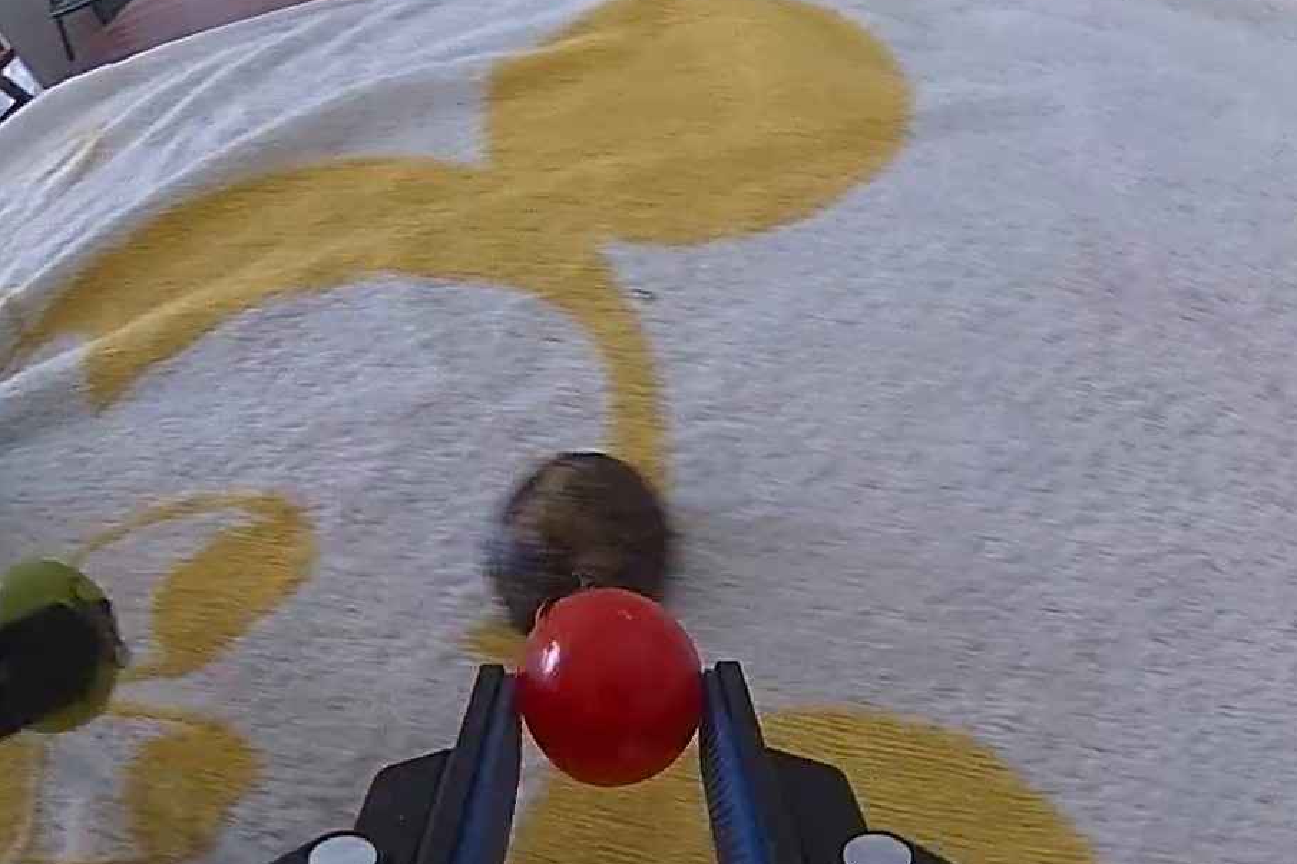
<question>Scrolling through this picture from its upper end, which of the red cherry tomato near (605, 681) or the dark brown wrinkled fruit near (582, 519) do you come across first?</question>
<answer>the dark brown wrinkled fruit</answer>
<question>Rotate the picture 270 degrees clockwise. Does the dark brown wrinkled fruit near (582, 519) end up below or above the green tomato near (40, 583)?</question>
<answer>above</answer>
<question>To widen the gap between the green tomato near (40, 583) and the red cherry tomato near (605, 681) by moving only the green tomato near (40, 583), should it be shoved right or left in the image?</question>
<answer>left</answer>
